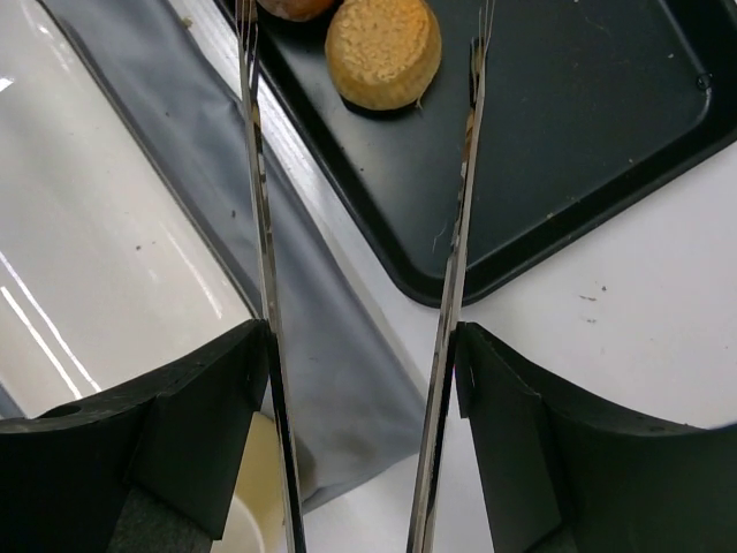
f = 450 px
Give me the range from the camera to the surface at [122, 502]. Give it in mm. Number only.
70
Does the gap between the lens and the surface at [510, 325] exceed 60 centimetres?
no
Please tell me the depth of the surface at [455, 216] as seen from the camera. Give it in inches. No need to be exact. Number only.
11
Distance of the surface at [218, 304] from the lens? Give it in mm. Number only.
265
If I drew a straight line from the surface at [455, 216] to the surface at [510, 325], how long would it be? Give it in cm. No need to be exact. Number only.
8
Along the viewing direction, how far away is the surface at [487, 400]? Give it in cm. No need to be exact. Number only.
11
